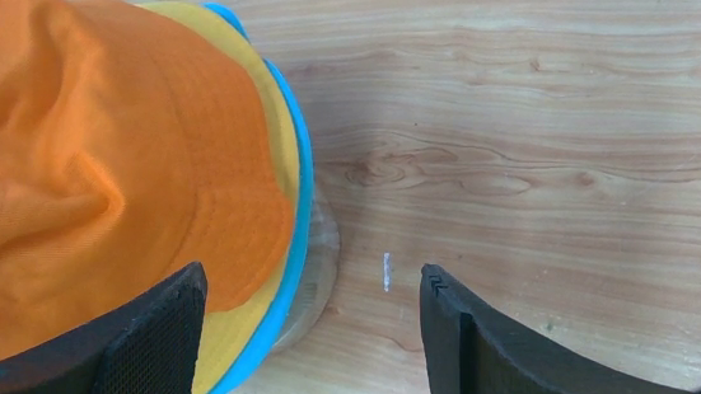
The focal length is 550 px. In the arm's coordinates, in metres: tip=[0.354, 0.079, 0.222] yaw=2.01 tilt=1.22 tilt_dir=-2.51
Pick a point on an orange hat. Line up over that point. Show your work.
Orange hat: at (36, 141)
Where the gripper would land: (487, 335)
Offset right in the picture ≈ -0.110 m
Offset up in the picture ≈ 0.056 m
Picture right, in the arm's axes = (cos(yaw), sin(yaw)) = (cos(2.01), sin(2.01)) = (-0.425, 0.905)
Picture up, in the arm's axes = (-sin(yaw), cos(yaw)) = (-0.905, -0.425)
Move = offset right · picture right + offset up · picture up = -0.110 · (-0.425, 0.905) + 0.056 · (-0.905, -0.425) = (-0.004, -0.123) m
Goal = tip + move = (0.354, 0.079) + (-0.004, -0.123) = (0.350, -0.044) m
Length of the move = √((-0.004)² + (-0.123)²) = 0.123 m
Already lined up (within 0.02 m)? 0.123 ≥ 0.02, so no
